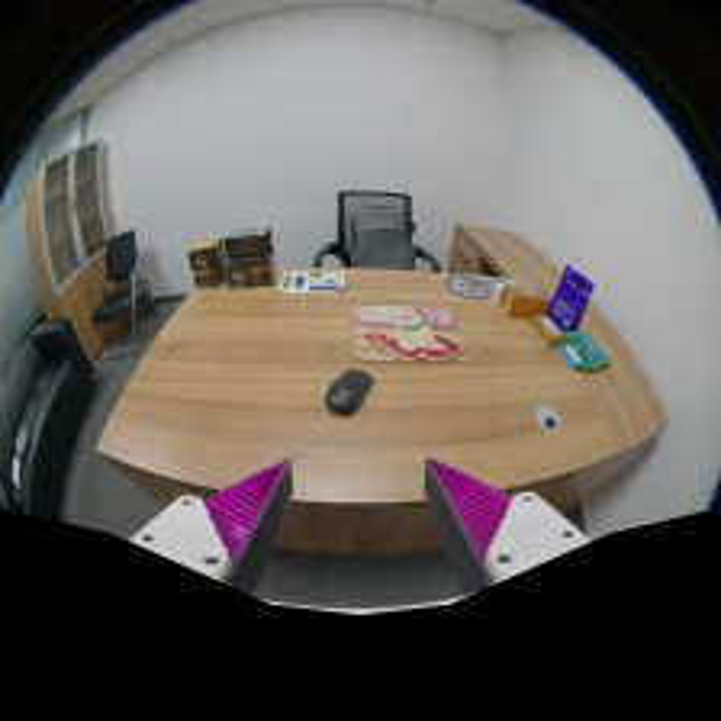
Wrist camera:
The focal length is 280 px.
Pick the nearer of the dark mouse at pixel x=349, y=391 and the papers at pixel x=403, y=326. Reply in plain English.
In the comparison between the dark mouse at pixel x=349, y=391 and the papers at pixel x=403, y=326, the closer to the camera is the dark mouse.
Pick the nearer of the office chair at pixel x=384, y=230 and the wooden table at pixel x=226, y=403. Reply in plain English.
In the comparison between the office chair at pixel x=384, y=230 and the wooden table at pixel x=226, y=403, the closer to the camera is the wooden table.
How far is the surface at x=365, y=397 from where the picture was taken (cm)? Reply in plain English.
From the lens, the surface at x=365, y=397 is about 51 cm away.
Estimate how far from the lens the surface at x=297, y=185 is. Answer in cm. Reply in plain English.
Looking through the camera, the surface at x=297, y=185 is about 162 cm away.
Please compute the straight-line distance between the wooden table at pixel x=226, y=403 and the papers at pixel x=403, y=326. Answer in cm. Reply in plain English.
Between the wooden table at pixel x=226, y=403 and the papers at pixel x=403, y=326, the distance is 44 cm.
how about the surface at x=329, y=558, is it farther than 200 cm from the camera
Nope.
